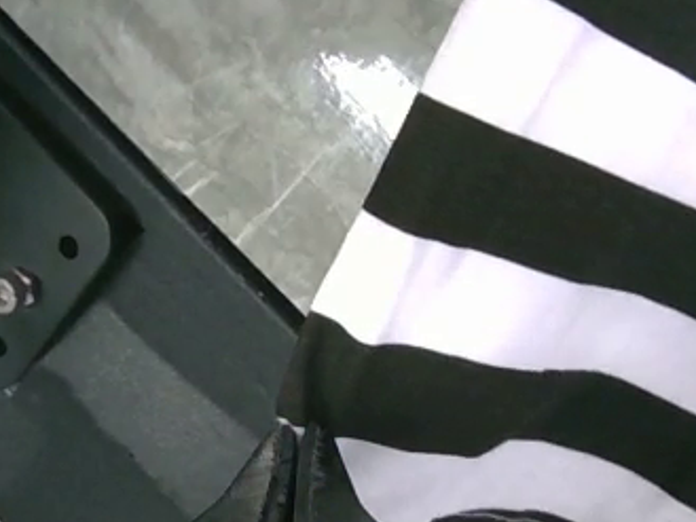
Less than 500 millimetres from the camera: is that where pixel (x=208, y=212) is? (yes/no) yes
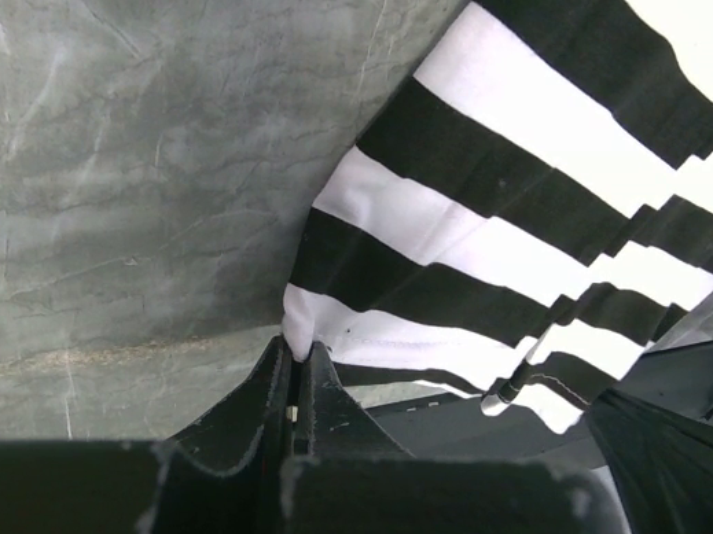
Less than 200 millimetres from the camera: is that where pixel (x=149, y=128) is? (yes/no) yes
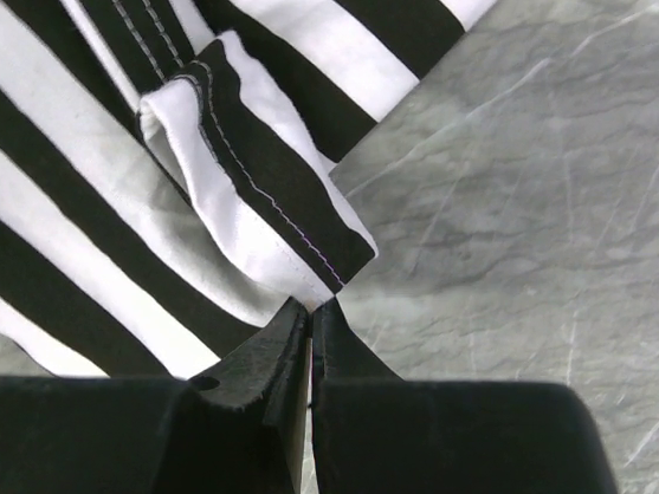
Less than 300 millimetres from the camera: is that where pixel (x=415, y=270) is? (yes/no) yes
